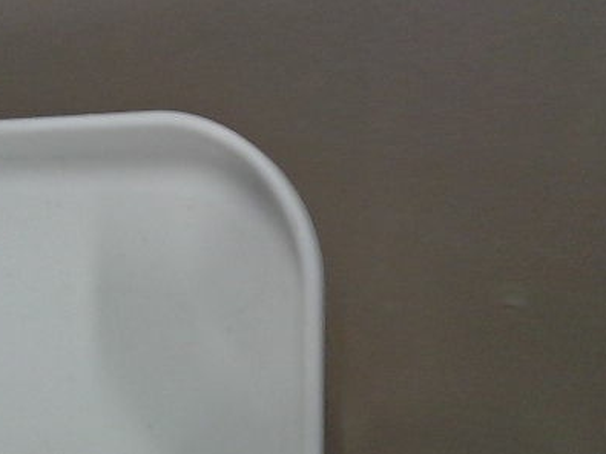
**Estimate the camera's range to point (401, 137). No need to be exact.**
It's about 21 cm away.

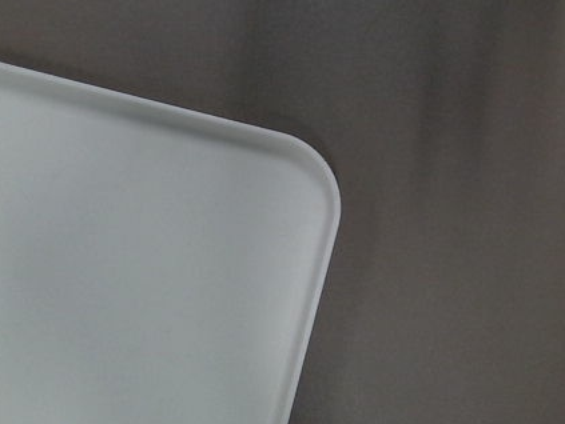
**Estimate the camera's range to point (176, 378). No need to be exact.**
It's about 30 cm away.

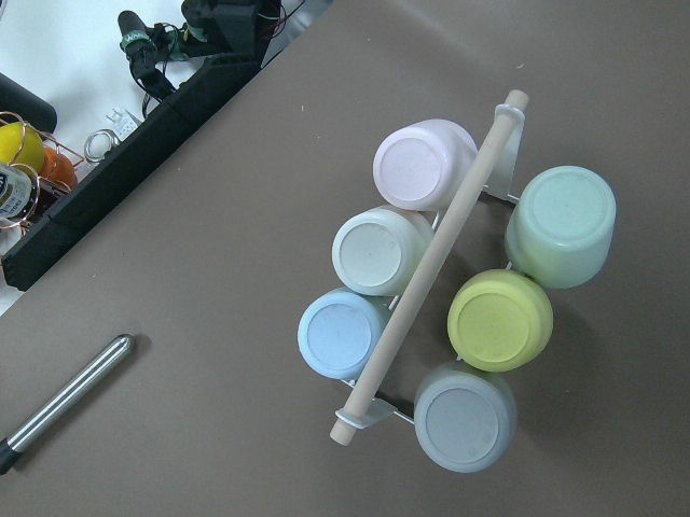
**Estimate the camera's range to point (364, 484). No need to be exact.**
It's about 46 cm away.

